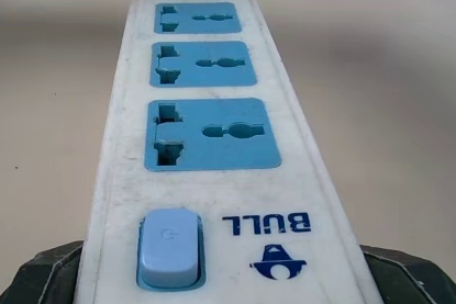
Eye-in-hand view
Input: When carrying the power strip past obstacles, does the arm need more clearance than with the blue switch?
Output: Yes
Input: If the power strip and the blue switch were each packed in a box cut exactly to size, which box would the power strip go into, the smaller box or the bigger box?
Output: The bigger box
